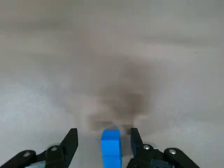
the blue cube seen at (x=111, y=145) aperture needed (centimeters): 2.0
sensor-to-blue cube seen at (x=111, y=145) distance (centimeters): 13.7
